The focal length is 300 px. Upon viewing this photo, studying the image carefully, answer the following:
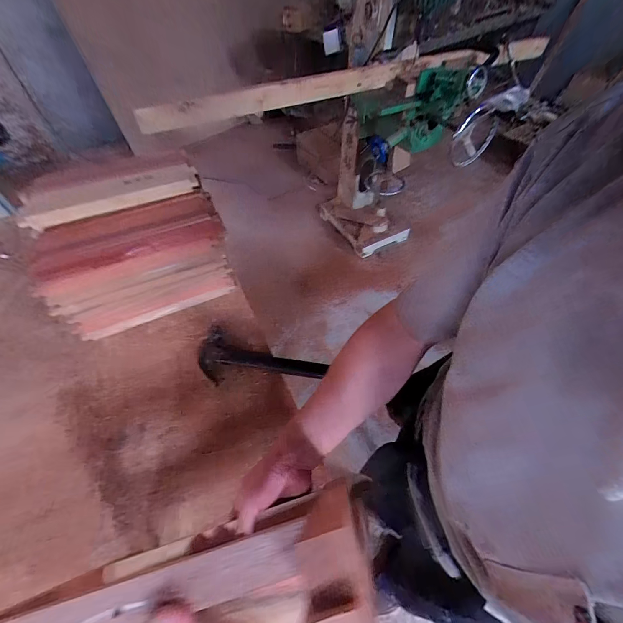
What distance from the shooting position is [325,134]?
2.03 metres

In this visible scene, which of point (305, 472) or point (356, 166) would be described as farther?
point (356, 166)

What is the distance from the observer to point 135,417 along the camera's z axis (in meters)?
0.60

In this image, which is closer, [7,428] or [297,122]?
[7,428]

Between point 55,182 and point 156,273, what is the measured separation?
28.6 cm

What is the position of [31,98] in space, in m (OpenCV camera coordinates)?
(-1.766, -1.349, 1.924)

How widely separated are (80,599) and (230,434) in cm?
37.4

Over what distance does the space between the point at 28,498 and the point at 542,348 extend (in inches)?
29.91

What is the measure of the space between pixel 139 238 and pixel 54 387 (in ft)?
1.18

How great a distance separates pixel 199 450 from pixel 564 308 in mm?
589

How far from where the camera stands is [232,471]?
1.797 ft

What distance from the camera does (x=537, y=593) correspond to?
211 millimetres

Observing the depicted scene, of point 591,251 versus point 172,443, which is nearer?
point 591,251

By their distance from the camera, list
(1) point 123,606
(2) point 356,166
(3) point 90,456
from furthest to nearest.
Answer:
(2) point 356,166 → (3) point 90,456 → (1) point 123,606

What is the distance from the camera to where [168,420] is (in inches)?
23.62

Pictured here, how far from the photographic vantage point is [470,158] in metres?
1.24

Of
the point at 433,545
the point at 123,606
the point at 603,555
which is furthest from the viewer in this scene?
the point at 433,545

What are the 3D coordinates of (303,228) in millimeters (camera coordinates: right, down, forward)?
(-49, -518, 1911)

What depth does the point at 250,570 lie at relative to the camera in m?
0.21

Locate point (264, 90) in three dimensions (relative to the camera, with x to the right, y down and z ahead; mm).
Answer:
(-158, -732, 1011)

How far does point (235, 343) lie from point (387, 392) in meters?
0.41

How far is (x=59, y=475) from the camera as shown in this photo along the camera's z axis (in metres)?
0.53

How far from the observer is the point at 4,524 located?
0.49m
